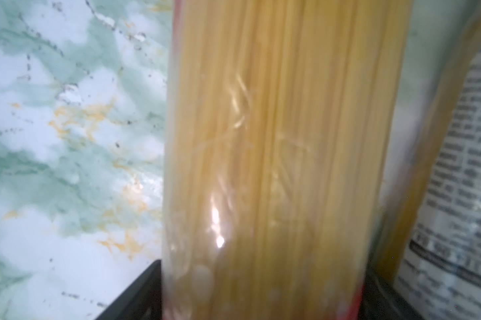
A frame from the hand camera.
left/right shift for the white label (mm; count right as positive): 67
